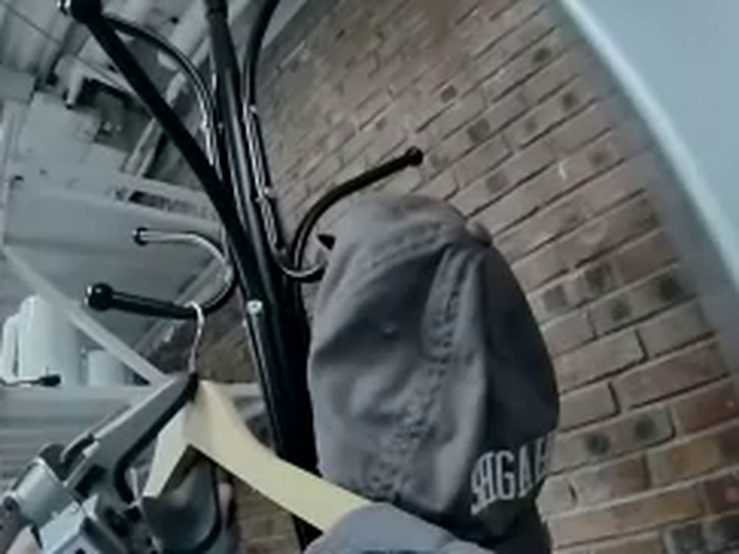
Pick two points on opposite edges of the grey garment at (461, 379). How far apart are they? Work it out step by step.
True size: about 12.7 cm
Edge pixels: (307, 373), (557, 384)
Size in the image = sqrt((557 - 307)^2 + (384 - 373)^2) = 250 px
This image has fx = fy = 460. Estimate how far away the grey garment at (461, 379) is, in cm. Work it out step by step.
Depth = focal length * true size / size in the image = 460 * 12.7 / 250 = 23.4 cm
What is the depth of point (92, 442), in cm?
25.3
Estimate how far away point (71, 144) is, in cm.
143.3
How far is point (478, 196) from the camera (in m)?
0.824
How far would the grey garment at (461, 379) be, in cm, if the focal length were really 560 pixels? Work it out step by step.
Depth = focal length * true size / size in the image = 560 * 12.7 / 250 = 28.4 cm
